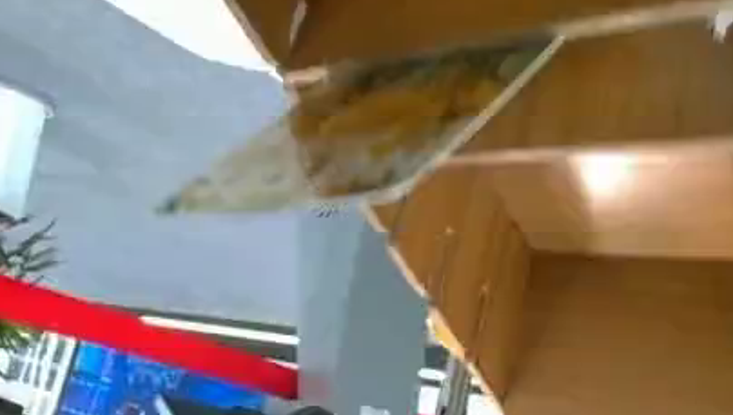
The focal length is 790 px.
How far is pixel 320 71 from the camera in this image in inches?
6.37

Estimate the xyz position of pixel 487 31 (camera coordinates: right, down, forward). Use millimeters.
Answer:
(20, -29, 135)

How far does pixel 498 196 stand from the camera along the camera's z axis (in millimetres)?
238

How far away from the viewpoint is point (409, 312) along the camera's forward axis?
1290mm

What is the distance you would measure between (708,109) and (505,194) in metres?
0.11

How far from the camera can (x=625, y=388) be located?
21.8 centimetres

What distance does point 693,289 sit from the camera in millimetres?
220

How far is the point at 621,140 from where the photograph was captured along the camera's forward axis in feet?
0.45

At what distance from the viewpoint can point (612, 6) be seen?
12.1 cm

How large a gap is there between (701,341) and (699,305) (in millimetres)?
11

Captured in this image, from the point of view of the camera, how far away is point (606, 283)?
0.777ft

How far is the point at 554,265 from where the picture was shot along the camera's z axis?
0.818 ft

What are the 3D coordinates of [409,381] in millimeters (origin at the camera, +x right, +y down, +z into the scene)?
(69, 280, 1234)

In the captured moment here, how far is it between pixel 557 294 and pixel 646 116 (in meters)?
0.12

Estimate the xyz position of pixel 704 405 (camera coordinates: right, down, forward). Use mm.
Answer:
(91, 53, 203)
